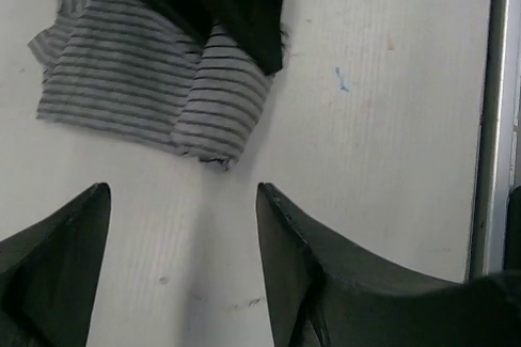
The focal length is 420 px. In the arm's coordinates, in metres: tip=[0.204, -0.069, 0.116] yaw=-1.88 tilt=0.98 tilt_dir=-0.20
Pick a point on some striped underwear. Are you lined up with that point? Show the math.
Striped underwear: pixel (143, 76)
Where the gripper would land if lowered straight down: (219, 185)
Gap right in the image ~ -0.046 m
Gap up in the image ~ 0.066 m
Image right, in the arm's axes = (cos(yaw), sin(yaw)) = (cos(-1.88), sin(-1.88)) = (-0.304, -0.953)
Image up, in the arm's axes = (-sin(yaw), cos(yaw)) = (0.953, -0.304)
Move = gap right * image right + gap up * image up = -0.046 * (-0.304, -0.953) + 0.066 * (0.953, -0.304) = (0.077, 0.024) m
Goal = tip + move = (0.204, -0.069) + (0.077, 0.024) = (0.281, -0.045) m
Length of the move = sqrt(0.077**2 + 0.024**2) = 0.081 m
Lined up (within 0.02 m)? 0.081 >= 0.02, so no
